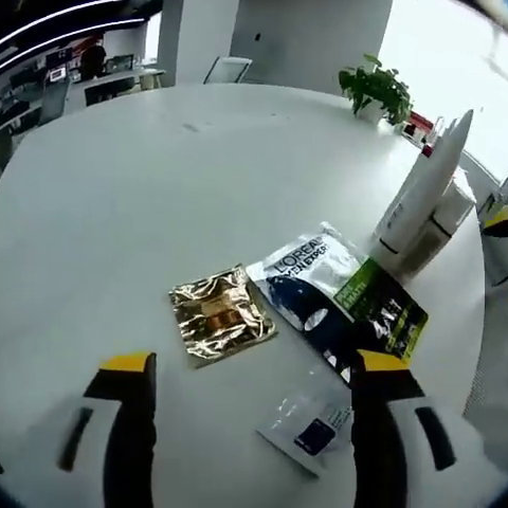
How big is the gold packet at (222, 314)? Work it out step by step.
Physical size ≈ 5.9 cm
Opposite edges: (180, 329), (257, 303)
Size in the image = √((257 − 180)² + (329 − 303)²) = 81 px
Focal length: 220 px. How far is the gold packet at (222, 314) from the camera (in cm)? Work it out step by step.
Depth = focal length × physical size ÷ size in the image = 220 × 5.9 ÷ 81 = 16.0 cm
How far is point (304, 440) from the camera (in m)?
0.103
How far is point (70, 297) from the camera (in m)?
0.136
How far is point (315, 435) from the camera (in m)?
0.106
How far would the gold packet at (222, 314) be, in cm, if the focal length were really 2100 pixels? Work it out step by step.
Depth = focal length × physical size ÷ size in the image = 2100 × 5.9 ÷ 81 = 153.0 cm
